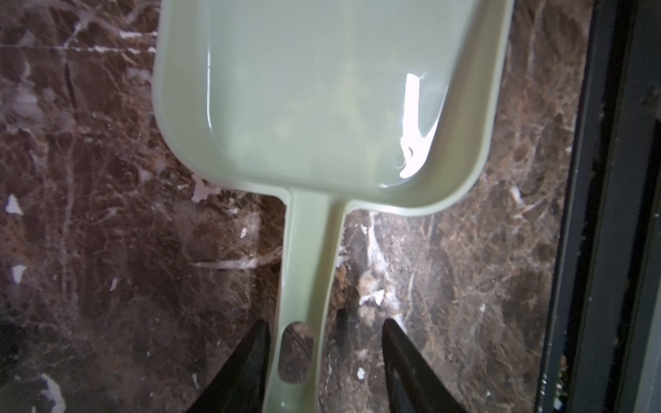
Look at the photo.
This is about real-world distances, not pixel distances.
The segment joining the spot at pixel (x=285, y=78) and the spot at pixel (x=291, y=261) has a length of 7 cm.
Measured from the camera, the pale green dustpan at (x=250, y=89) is 10 cm away.
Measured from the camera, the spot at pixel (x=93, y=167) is 10 cm away.
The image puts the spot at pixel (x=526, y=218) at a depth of 12 cm.
